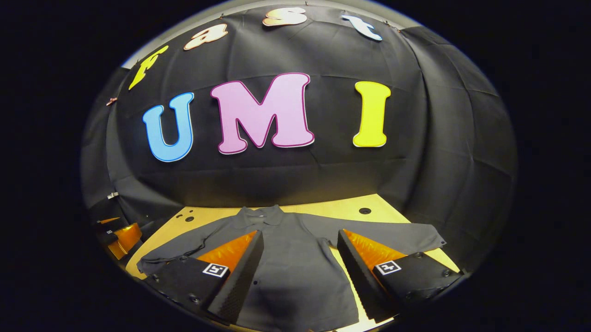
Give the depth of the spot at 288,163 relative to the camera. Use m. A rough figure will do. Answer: Depth: 0.56 m.
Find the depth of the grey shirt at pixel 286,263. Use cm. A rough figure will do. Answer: Close to 33 cm.
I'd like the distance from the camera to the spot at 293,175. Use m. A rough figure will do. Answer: It's roughly 0.59 m from the lens.
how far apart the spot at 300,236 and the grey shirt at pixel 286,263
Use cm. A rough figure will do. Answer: I'd say 12 cm.
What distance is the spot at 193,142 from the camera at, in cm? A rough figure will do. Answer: 47 cm from the camera.
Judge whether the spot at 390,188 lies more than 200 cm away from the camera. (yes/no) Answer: no
